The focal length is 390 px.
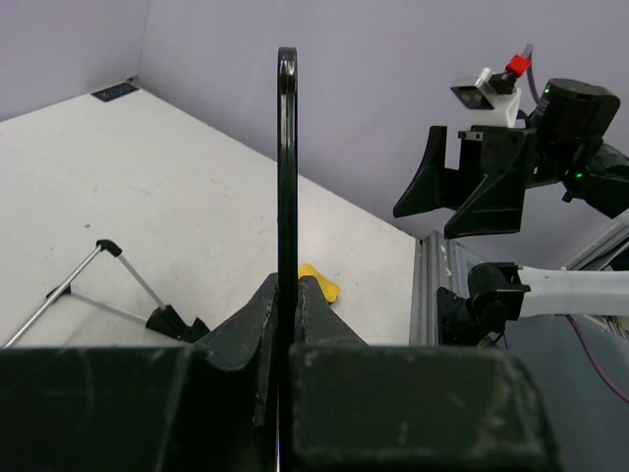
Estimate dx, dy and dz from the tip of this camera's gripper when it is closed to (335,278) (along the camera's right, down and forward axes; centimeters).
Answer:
(5.2, 4.7, 48.4)

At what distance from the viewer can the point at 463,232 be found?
38.1 cm

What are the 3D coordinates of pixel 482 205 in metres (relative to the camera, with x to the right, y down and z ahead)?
(0.171, -0.034, 0.375)

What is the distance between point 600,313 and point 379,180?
0.46m

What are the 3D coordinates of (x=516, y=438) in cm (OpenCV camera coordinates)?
(1.6, 1.5, 3.0)

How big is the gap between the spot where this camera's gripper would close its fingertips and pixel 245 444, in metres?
0.08

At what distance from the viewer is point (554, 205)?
0.80m

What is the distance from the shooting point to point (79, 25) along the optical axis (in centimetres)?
62.0

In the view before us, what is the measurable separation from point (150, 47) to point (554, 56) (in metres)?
0.77

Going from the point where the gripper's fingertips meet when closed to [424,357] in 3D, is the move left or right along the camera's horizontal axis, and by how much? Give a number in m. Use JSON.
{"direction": "right", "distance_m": 0.016}

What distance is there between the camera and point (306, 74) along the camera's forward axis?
76.1cm

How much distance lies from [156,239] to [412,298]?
436mm

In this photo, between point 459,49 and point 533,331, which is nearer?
point 459,49

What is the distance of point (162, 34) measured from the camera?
0.78 m

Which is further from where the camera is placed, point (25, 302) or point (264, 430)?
point (25, 302)

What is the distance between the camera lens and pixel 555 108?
40.5cm

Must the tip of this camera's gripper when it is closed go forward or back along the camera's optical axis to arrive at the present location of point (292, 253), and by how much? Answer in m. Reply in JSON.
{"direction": "back", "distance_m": 0.035}

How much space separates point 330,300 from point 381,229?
0.933 ft

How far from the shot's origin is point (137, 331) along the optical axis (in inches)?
16.89

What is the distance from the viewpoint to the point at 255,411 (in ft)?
0.22

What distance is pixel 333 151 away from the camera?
0.84 m

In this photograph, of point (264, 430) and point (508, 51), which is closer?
point (264, 430)

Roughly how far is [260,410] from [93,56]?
0.81m

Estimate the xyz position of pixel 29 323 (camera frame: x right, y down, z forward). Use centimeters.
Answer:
(-27.9, 8.4, 38.3)

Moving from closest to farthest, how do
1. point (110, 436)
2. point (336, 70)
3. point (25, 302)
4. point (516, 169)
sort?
point (110, 436) → point (516, 169) → point (25, 302) → point (336, 70)

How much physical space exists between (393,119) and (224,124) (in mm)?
369

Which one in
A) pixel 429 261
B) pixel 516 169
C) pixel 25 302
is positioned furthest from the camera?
pixel 429 261
